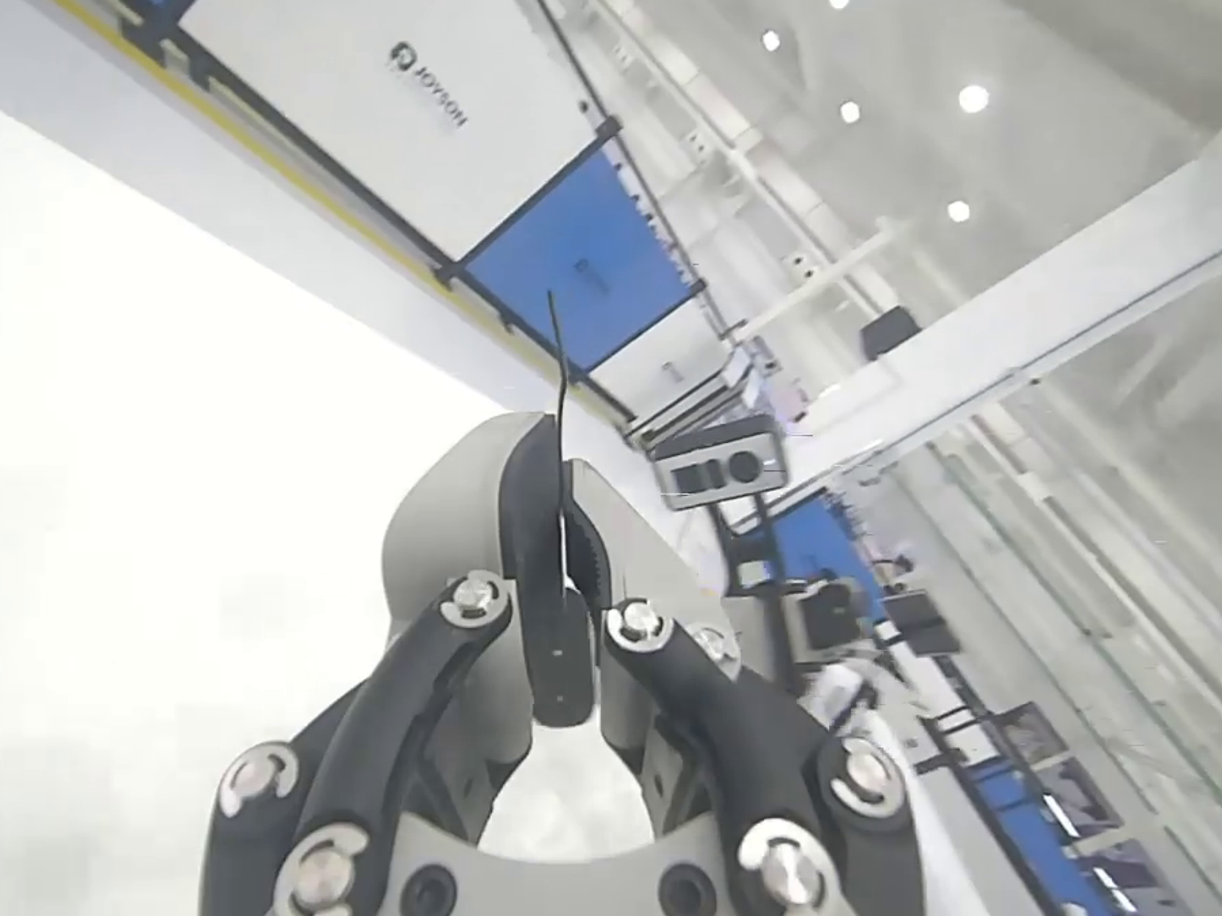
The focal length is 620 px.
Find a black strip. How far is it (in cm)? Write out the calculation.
Pixel: (606, 129)
Endpoints: (450, 279), (617, 120)
Size in the image = sqrt((617 - 450)^2 + (279 - 120)^2) = 231 px
Real size ≈ 96.5 cm
Depth = focal length * real size / size in the image = 620 * 96.5 / 231 = 259.0 cm
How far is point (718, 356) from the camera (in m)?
3.99
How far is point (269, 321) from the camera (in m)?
0.50
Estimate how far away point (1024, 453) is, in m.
4.43
